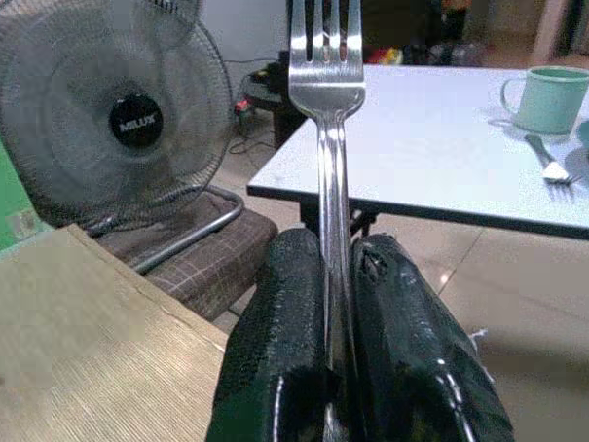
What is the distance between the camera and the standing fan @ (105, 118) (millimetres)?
~659 mm

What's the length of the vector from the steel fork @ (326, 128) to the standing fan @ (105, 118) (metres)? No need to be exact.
~0.64 m

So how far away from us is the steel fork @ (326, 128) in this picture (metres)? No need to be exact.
~0.12 m

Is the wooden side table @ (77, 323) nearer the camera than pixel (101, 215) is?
yes

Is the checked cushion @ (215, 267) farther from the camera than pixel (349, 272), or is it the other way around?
the checked cushion @ (215, 267)

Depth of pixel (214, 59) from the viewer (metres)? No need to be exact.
~0.76 m

